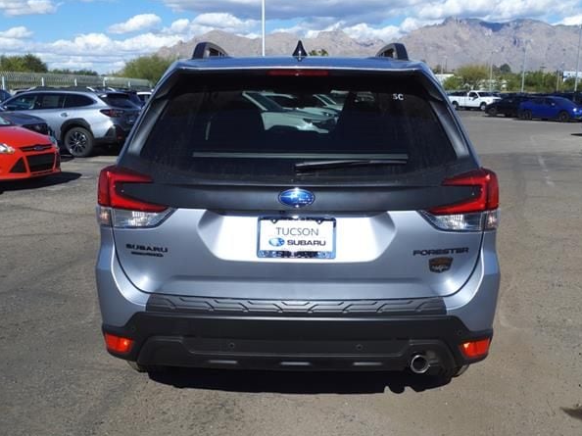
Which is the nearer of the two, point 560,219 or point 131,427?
point 131,427

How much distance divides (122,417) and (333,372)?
1344mm

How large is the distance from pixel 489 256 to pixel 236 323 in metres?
1.25

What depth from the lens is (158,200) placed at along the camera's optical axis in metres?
3.08

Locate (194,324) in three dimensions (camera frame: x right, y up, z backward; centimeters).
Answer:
(-45, -49, -311)

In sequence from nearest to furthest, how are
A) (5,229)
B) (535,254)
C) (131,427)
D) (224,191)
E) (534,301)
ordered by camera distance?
(224,191), (131,427), (534,301), (535,254), (5,229)

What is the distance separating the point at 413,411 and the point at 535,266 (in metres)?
3.46

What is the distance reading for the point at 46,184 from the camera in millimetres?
12337

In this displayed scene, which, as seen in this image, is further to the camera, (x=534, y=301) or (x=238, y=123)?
(x=534, y=301)

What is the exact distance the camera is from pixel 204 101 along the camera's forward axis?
3395mm

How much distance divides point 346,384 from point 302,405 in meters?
0.37

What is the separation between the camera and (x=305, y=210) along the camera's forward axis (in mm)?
3009

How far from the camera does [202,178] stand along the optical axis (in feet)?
10.1

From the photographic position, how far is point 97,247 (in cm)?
758

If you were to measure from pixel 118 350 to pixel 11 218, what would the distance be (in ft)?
22.2

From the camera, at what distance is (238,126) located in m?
3.34

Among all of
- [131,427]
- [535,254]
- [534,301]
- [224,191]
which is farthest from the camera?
[535,254]

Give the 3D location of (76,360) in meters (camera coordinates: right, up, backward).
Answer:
(-1.46, -0.97, -4.60)

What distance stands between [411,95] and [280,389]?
197 cm

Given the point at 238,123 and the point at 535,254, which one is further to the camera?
the point at 535,254

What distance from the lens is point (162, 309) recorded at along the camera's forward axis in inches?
123

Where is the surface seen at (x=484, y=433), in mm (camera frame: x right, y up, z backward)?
(1052, -1171, -3638)

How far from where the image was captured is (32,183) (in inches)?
486
